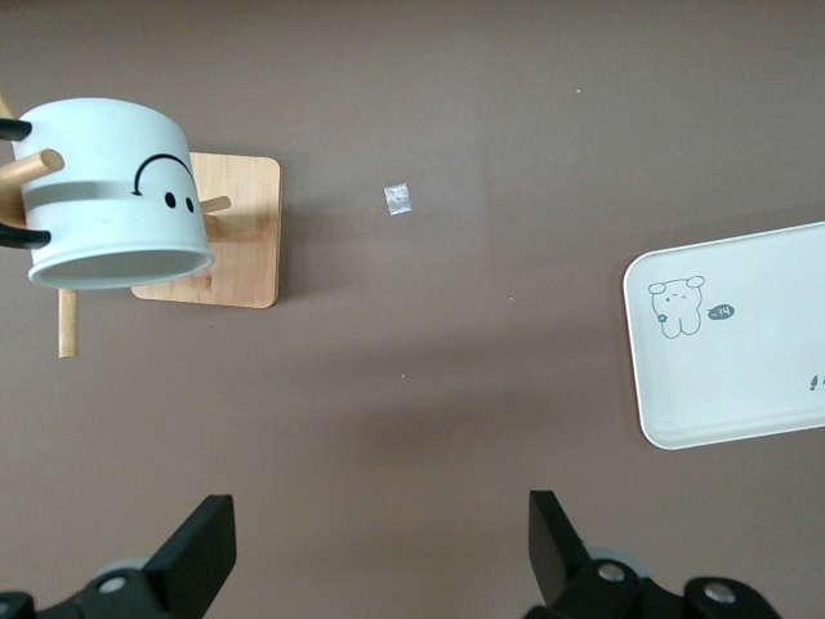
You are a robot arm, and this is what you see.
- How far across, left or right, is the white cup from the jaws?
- Should be 5.7 inches left.
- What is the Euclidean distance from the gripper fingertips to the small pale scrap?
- It's 16.2 inches.
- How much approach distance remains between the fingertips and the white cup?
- That'd be 4.0 inches.
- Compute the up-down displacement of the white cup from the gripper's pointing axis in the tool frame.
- Offset is 4.2 inches up.
